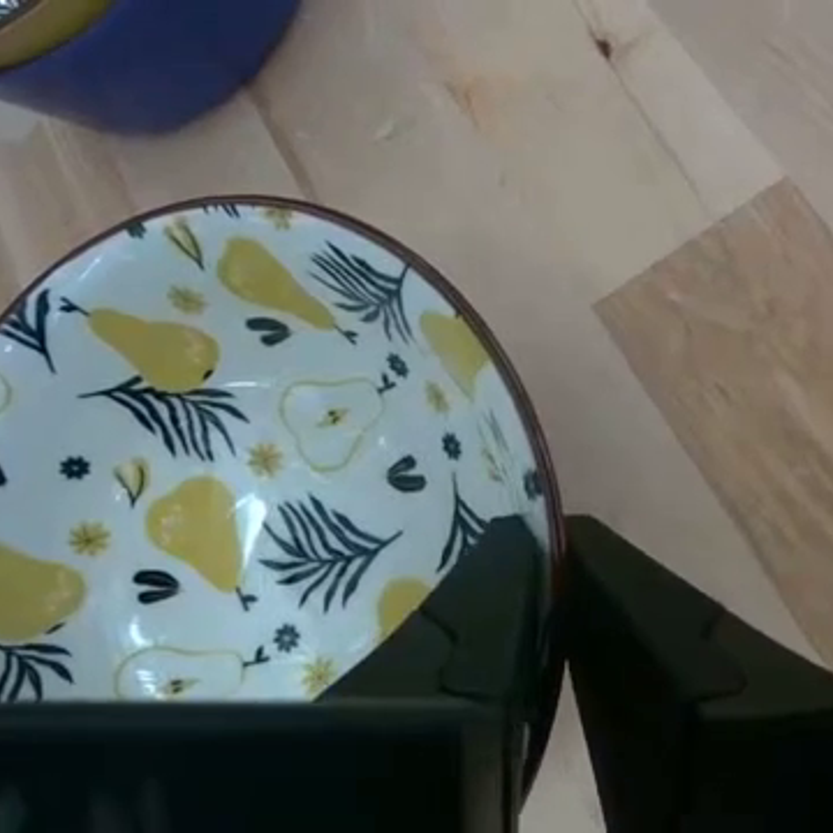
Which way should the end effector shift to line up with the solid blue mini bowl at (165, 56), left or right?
left
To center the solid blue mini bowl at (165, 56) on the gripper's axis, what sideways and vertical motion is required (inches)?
left: 3.3 inches and up: 3.0 inches
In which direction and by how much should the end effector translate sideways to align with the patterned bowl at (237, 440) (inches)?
left: 2.3 inches
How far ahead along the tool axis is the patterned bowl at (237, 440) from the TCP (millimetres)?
around 44 millimetres
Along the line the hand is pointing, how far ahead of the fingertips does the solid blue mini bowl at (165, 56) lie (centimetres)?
around 9.3 centimetres
